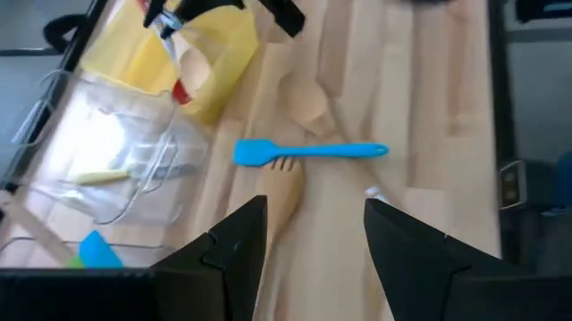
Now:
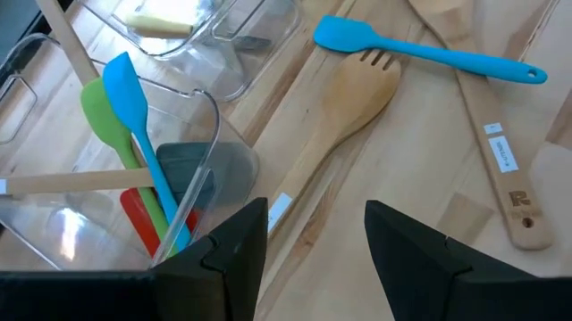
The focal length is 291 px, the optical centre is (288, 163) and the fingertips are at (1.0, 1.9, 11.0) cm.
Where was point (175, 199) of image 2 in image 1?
out of view
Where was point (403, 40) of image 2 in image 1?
[296, 146]
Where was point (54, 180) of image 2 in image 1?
out of view
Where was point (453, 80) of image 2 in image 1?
[338, 166]
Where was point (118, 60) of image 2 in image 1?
[89, 239]
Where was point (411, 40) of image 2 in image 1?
[301, 144]
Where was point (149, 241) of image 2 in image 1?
out of view
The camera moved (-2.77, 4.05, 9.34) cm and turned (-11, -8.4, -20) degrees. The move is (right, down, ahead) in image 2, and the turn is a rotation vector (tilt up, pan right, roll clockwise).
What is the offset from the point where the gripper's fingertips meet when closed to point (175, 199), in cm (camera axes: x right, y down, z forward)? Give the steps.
Match in image 1: out of view, so can't triangulate
Depth by eye: about 25.4 cm
Right of the camera = (x - centre x) * depth / focal length = (175 - 288) * 25.4 / 291 = -9.9 cm
Down from the camera = (y - centre y) * depth / focal length = (199 - 163) * 25.4 / 291 = 3.1 cm
From the fingertips = (right, down, depth) - fingertips = (-9.9, 3.1, 25.4) - (1.0, 1.9, 11.0) = (-10.9, 1.2, 14.4) cm
Would the fingertips close on that exact spot? no
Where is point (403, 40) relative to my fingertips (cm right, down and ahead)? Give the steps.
Match in image 1: (296, 146)
Lens distortion: small
With the camera's turn undone = (296, 146) rotated by (11, 8.4, 20) degrees = (355, 101)
Parallax in y = 101 - 40 = 61 px
Pixels from centre = 101 - 163 = -62 px
Depth = (focal length * move down - pixels from centre * move ahead) / parallax = (291 * 4.05 - (-62) * 9.34) / 61 = (1178.55 - (-579.08)) / 61 = 1757.63 / 61 = 28.8 cm
Right of the camera: about 11.6 cm
Down from the camera: about -12.3 cm
From the fingertips = (right, down, depth) - fingertips = (11.6, -12.3, 28.8) - (1.0, 1.9, 11.0) = (10.6, -14.2, 17.8) cm
Would the fingertips close on that exact spot? no
